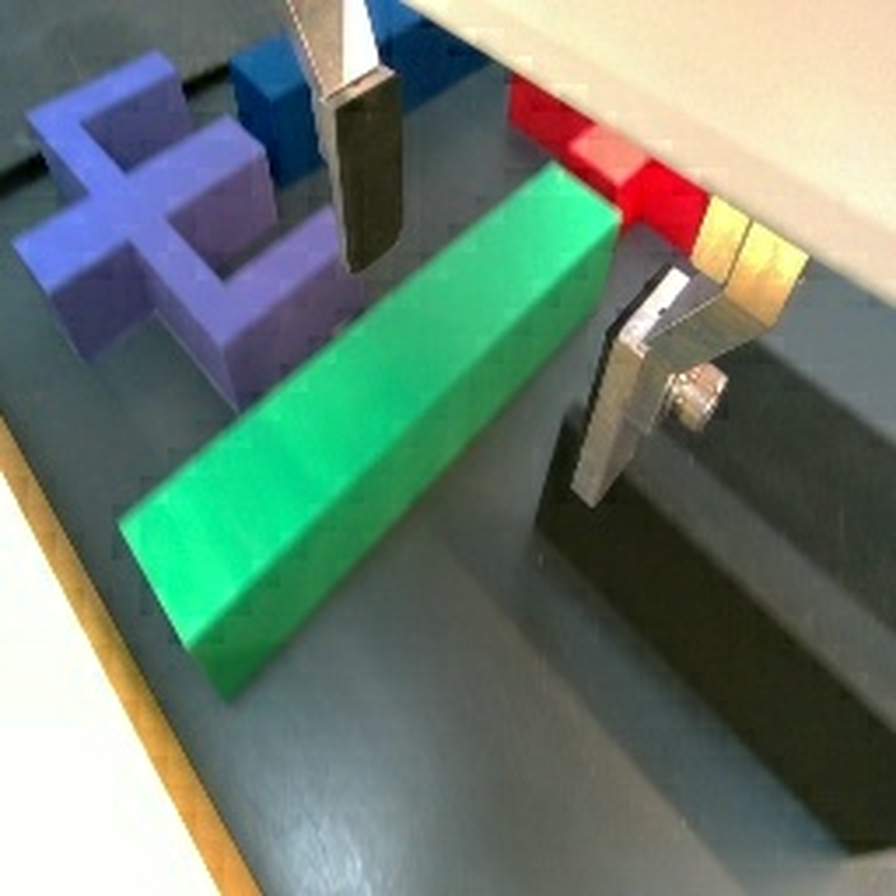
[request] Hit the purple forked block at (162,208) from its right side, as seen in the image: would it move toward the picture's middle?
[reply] No.
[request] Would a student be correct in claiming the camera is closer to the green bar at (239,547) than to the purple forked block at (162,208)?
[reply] Yes.
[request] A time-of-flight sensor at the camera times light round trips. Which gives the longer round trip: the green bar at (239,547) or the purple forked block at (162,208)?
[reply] The purple forked block.
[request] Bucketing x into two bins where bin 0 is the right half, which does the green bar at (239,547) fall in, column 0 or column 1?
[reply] Column 1.
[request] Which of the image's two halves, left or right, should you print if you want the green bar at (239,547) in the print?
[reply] Left.
